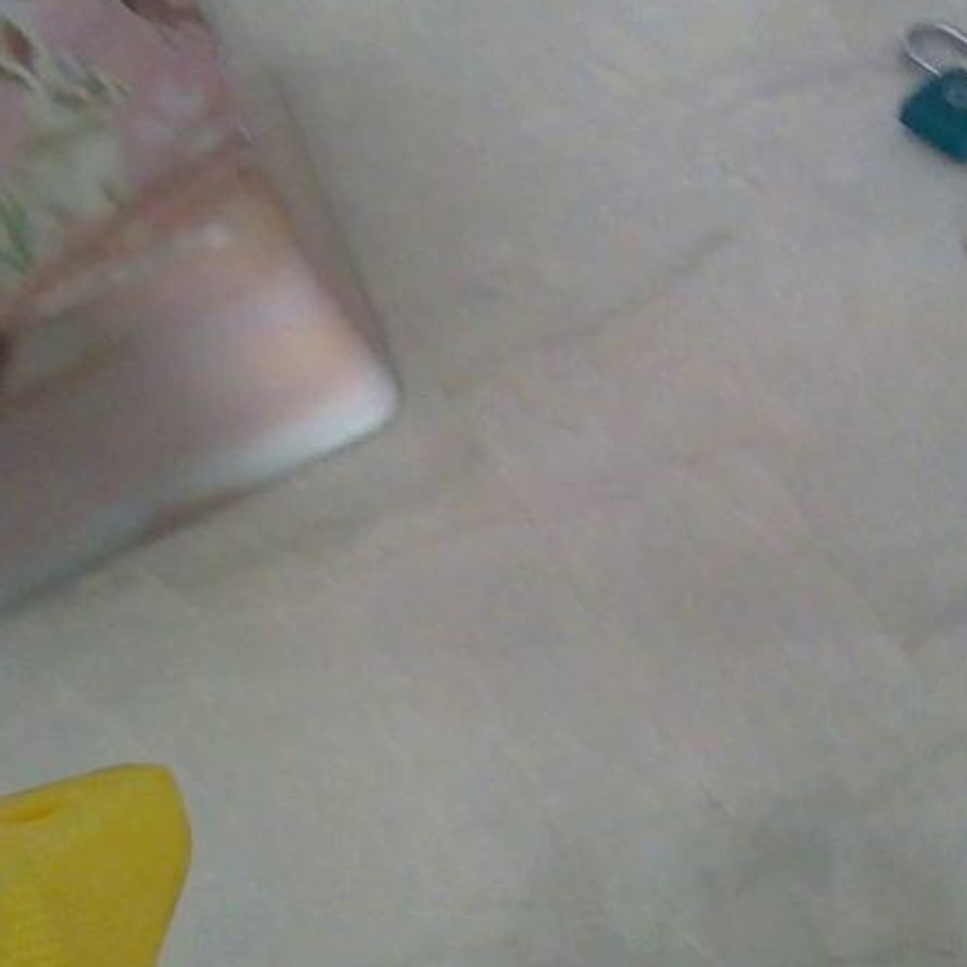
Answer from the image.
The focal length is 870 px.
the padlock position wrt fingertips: 10 centimetres to the right, 6 centimetres up, 20 centimetres forward
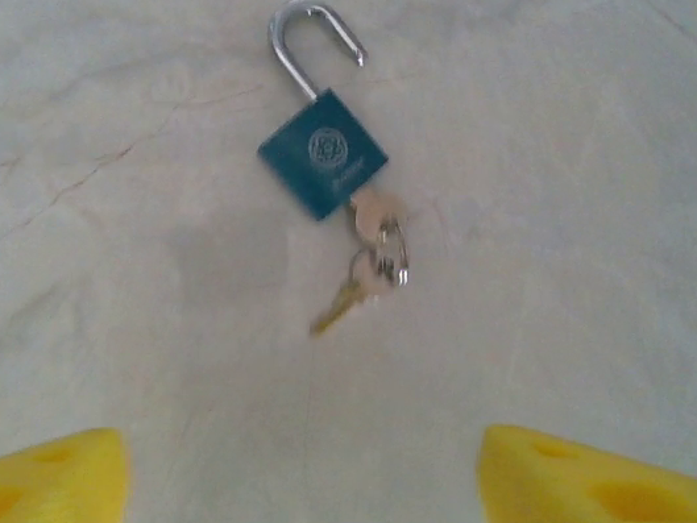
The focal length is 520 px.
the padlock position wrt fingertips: 1 centimetre to the right, 4 centimetres up, 6 centimetres forward
